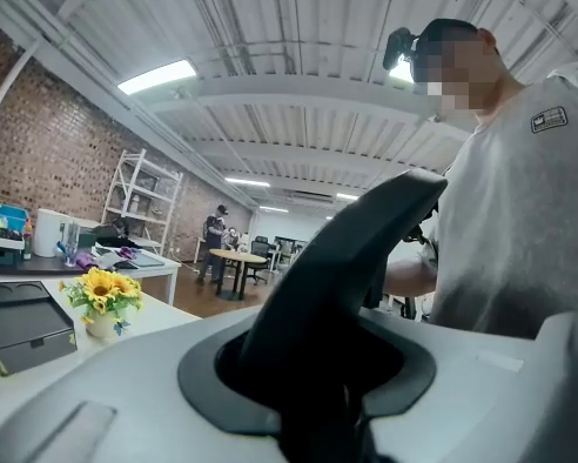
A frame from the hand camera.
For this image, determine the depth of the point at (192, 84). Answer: about 189.7 centimetres
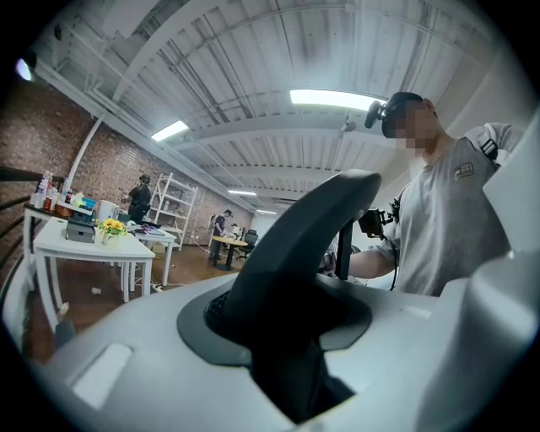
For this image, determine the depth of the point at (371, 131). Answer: about 135.2 centimetres
